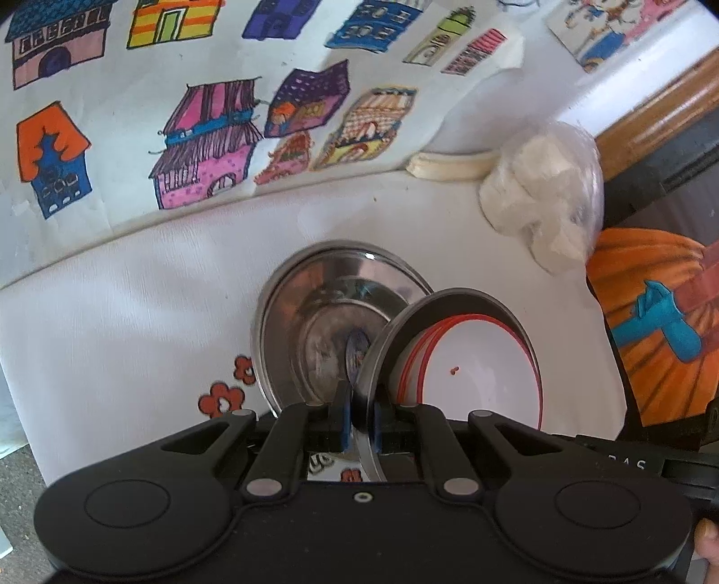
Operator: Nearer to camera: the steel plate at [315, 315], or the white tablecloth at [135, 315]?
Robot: white tablecloth
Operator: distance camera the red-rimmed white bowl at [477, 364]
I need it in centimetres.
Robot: 16.0
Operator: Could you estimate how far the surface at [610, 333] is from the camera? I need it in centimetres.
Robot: 71.7
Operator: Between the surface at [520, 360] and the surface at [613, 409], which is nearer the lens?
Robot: surface at [520, 360]
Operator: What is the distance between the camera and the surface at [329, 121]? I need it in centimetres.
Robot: 21.9
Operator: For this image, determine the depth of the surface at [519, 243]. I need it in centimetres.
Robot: 43.4
